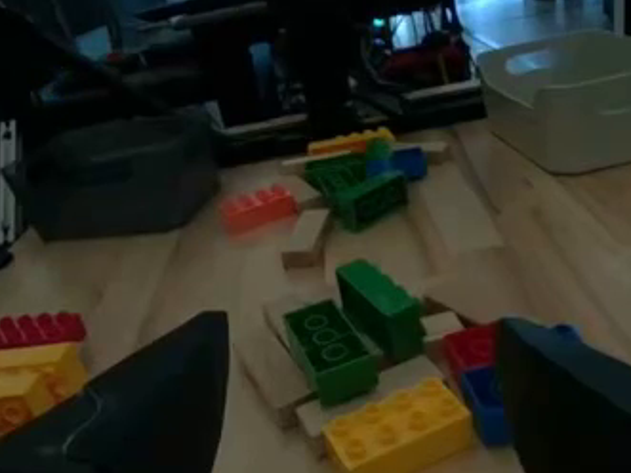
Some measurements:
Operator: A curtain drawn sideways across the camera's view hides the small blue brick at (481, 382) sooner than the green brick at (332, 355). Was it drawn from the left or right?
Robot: right
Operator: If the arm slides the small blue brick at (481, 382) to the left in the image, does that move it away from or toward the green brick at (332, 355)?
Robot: toward
